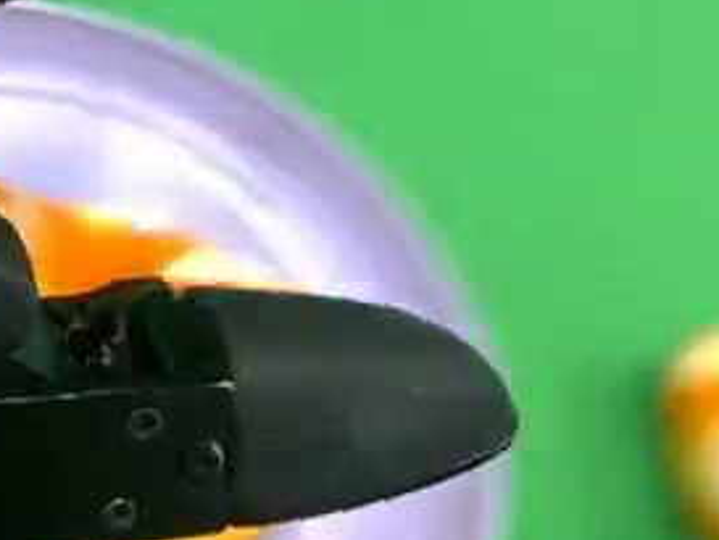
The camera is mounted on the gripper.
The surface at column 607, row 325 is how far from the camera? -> 32.9 cm
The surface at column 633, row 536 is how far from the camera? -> 27.9 cm
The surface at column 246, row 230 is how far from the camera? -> 27.8 cm
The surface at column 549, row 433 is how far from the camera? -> 28.9 cm
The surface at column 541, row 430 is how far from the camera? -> 28.8 cm
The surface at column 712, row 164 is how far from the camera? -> 42.5 cm
